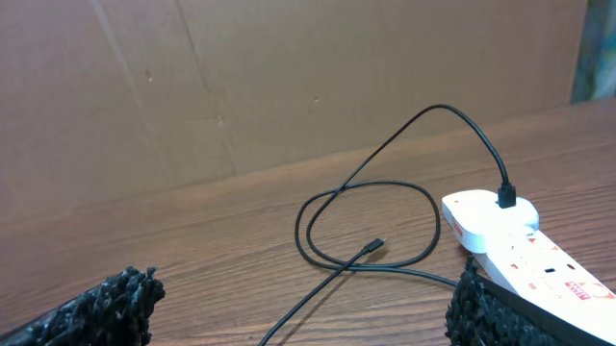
Distance from the fingertips to the connector near <507, 188>: 0.26 meters.
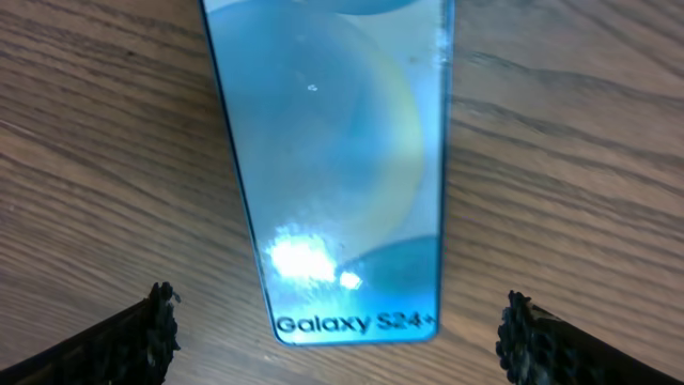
Distance from the fingertips to the phone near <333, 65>: 0.07 meters.
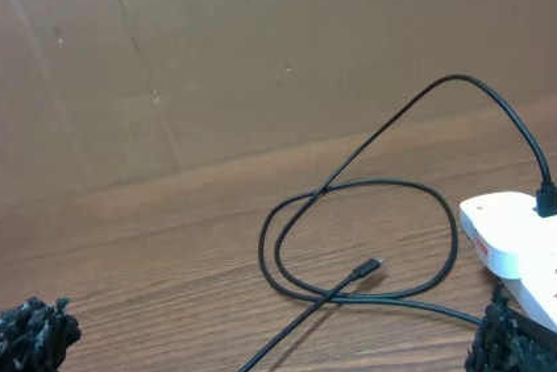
Distance from the fingertips to the connector near <549, 190>: 0.26 meters.
